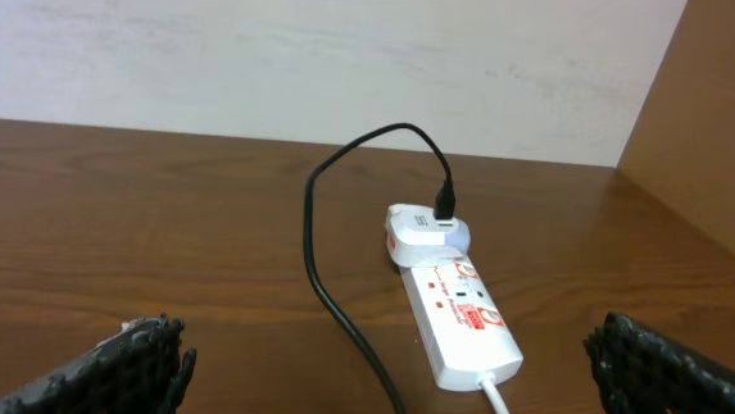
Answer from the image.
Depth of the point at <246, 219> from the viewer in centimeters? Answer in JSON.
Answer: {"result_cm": 42.1}
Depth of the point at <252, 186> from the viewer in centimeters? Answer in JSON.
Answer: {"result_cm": 48.1}
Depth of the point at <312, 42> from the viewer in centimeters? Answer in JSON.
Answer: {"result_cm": 54.2}
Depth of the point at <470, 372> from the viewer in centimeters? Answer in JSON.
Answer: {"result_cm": 27.5}
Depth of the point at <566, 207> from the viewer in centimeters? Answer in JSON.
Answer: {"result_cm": 55.2}
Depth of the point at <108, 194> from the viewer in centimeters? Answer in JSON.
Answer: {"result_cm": 43.0}
